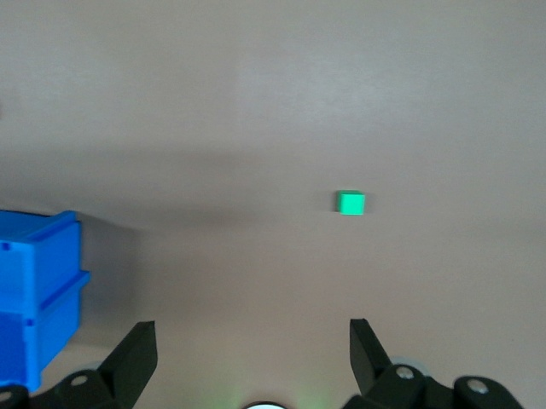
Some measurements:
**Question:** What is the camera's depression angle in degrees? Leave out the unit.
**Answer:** 75

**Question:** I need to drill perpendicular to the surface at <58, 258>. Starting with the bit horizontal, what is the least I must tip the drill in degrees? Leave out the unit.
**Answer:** 5

